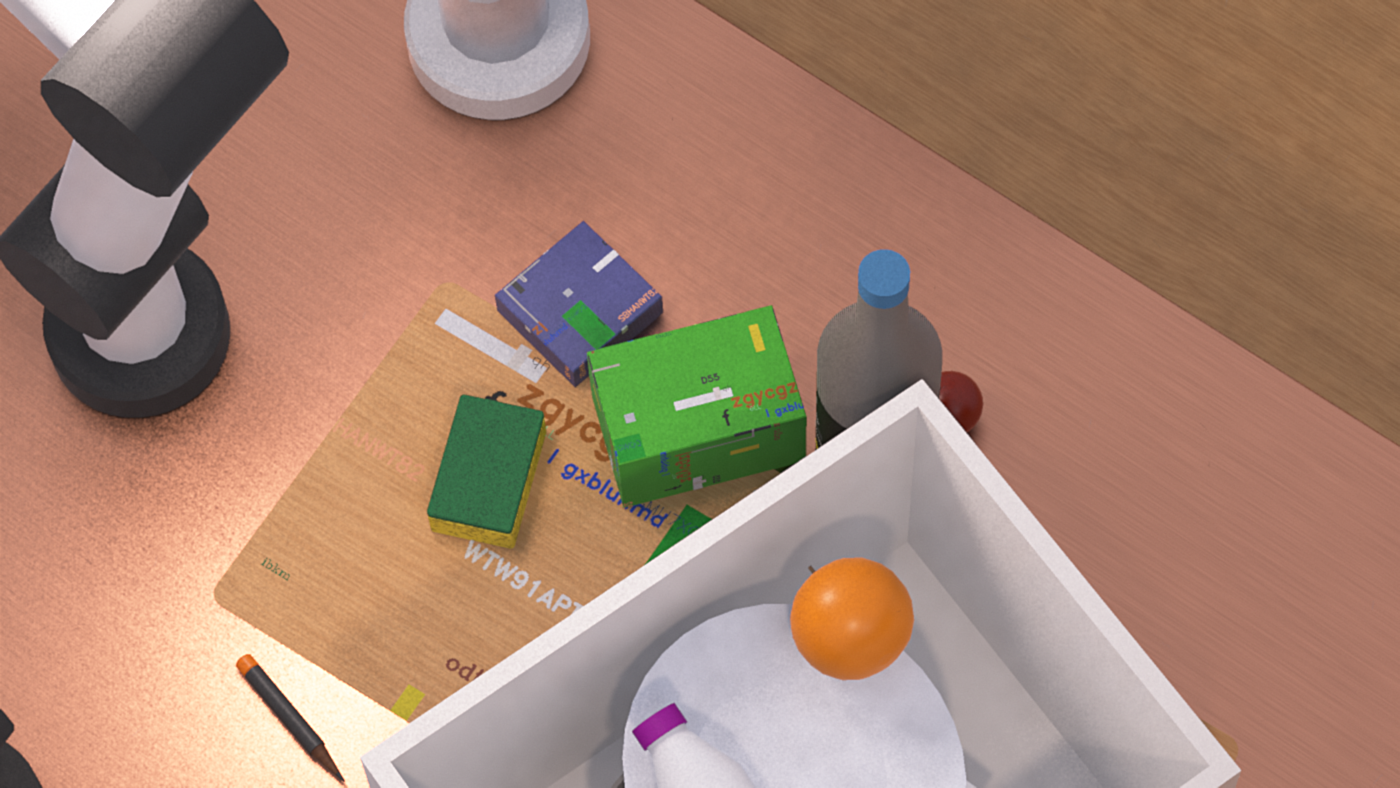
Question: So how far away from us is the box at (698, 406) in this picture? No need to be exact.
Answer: Roughly 2.4 m.

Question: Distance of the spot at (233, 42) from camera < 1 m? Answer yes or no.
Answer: No.

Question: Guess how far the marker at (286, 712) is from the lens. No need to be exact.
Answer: Roughly 2.4 m.

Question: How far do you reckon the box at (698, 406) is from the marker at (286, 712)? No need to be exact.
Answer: Roughly 0.3 m.

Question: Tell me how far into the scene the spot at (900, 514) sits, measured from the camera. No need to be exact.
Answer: Roughly 2.4 m.

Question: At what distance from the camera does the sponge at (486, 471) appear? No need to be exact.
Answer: Roughly 2.4 m.

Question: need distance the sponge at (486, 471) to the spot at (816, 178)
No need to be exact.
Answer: Roughly 0.3 m.

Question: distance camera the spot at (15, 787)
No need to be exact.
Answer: Roughly 2.4 m.

